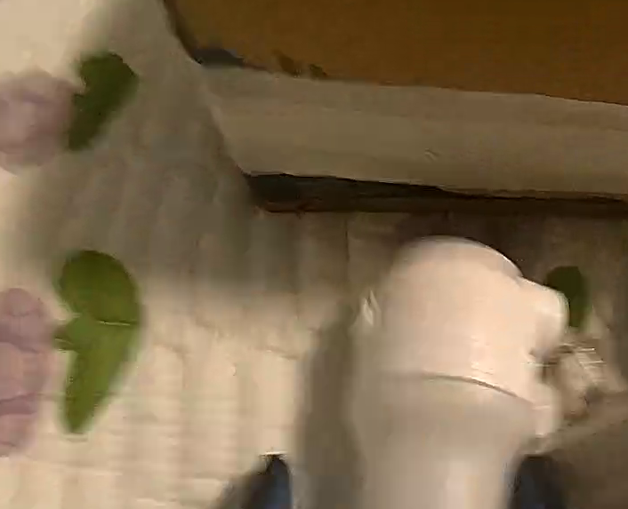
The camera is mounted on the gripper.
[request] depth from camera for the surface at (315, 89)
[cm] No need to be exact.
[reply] Looks like 11 cm.
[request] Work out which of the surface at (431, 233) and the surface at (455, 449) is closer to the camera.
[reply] The surface at (455, 449) is in front.
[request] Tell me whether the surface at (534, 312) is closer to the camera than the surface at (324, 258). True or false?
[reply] true
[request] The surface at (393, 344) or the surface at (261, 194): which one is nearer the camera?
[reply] That's the surface at (393, 344).
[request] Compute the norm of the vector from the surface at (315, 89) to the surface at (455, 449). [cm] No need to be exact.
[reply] approx 8 cm
